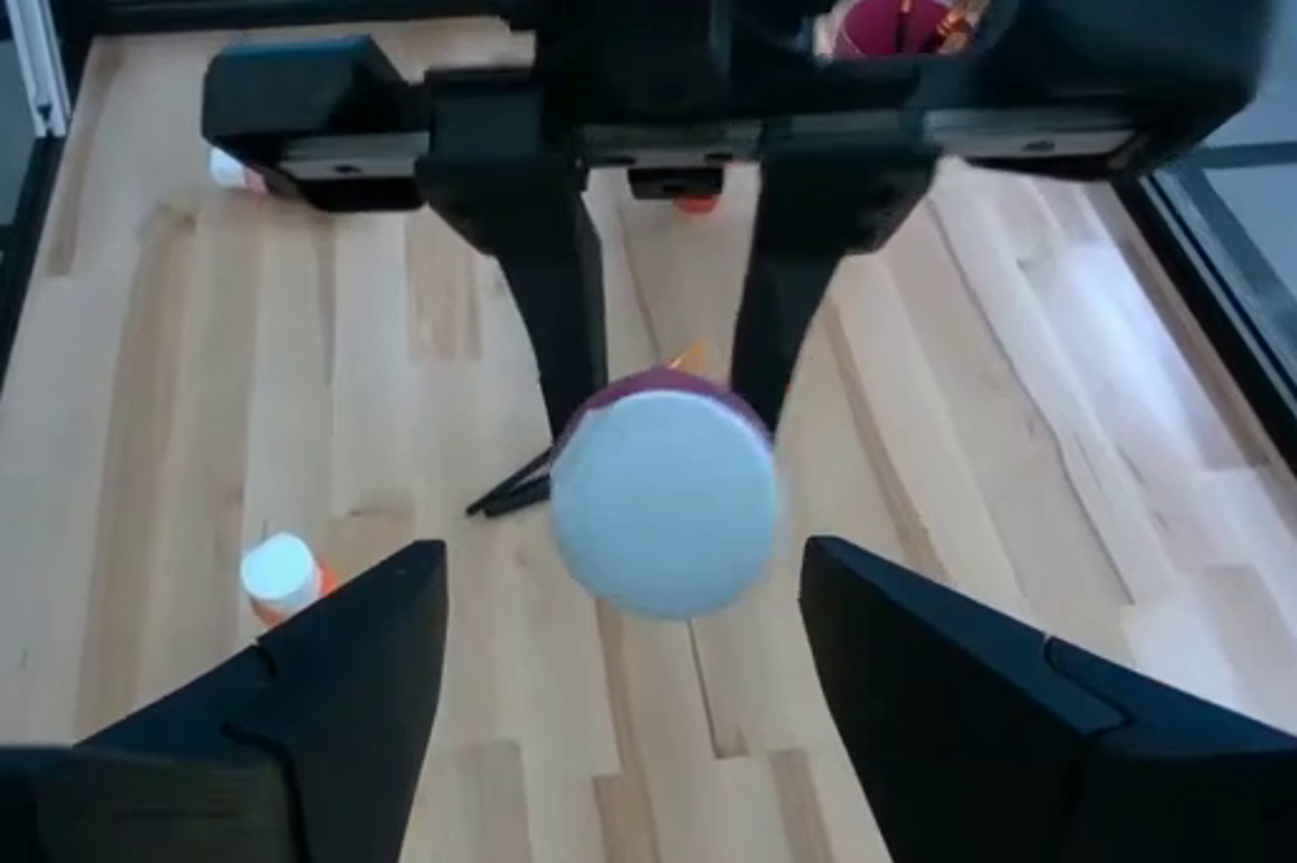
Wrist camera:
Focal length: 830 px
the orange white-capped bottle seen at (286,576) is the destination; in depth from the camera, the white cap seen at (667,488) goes farther
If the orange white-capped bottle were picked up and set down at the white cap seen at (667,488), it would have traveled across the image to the right.
